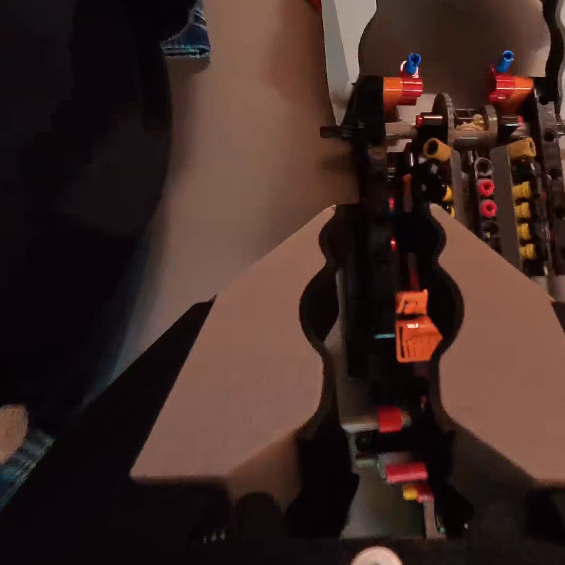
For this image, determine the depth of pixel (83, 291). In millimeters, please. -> 164 mm
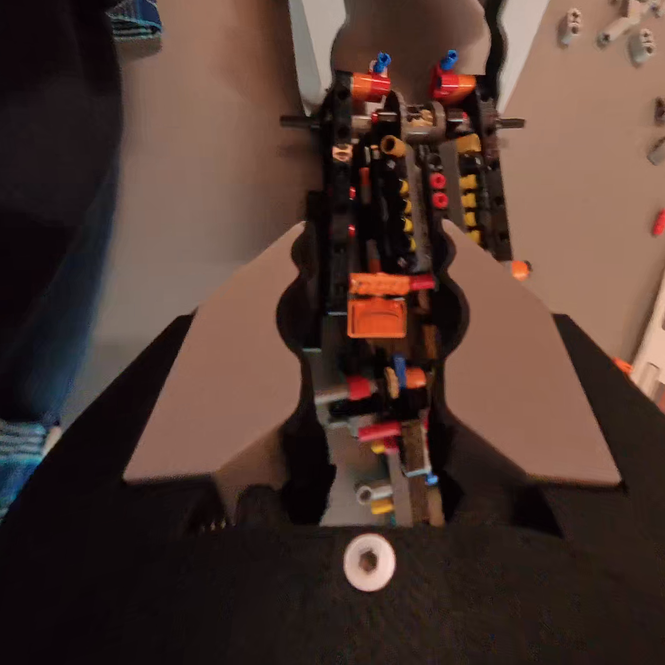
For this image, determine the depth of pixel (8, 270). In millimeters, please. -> 115 mm
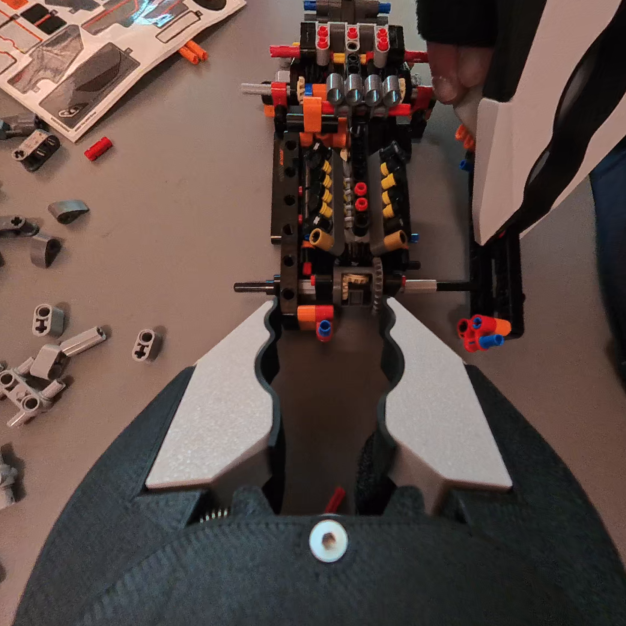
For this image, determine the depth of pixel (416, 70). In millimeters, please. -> 217 mm
